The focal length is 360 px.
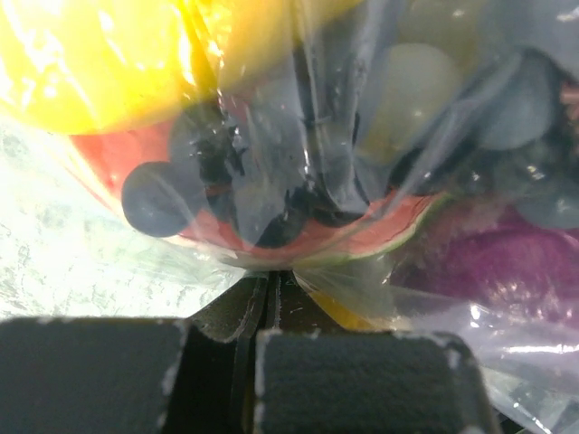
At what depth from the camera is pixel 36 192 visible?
0.465 ft

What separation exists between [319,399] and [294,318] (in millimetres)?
53

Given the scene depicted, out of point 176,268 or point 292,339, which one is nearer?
point 292,339

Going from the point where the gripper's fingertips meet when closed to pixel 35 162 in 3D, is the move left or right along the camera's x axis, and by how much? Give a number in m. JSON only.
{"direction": "left", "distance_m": 0.092}

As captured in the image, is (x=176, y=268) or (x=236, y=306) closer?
(x=236, y=306)

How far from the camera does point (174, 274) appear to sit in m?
0.164

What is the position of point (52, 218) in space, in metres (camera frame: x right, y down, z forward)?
(-0.100, 0.000, 0.148)

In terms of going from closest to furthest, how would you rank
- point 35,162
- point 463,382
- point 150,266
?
point 463,382 → point 35,162 → point 150,266

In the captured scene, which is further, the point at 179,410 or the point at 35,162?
the point at 35,162

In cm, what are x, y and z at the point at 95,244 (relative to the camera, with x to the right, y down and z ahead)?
(-8.5, 1.1, 15.5)

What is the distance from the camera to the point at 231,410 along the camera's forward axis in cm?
6.1

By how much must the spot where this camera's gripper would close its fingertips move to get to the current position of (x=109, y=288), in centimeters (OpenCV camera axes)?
(-7.9, 1.5, 1.7)

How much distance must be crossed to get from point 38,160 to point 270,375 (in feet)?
0.481

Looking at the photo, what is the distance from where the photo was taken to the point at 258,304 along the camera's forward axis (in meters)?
0.091

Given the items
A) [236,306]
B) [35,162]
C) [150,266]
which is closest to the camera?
[236,306]

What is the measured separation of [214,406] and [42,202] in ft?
0.438

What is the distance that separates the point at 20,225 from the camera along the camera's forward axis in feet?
0.489

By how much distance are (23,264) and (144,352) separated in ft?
0.546

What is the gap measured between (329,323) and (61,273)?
14.1 centimetres

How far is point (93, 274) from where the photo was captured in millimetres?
162

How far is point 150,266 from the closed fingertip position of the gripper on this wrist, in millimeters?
58

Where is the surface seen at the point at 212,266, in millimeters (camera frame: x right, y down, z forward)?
(-35, 22, 162)

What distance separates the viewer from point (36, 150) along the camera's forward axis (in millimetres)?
134

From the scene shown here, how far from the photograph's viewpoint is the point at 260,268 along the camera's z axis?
119mm

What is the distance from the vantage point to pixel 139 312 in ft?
0.573

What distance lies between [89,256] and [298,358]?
15.5 cm
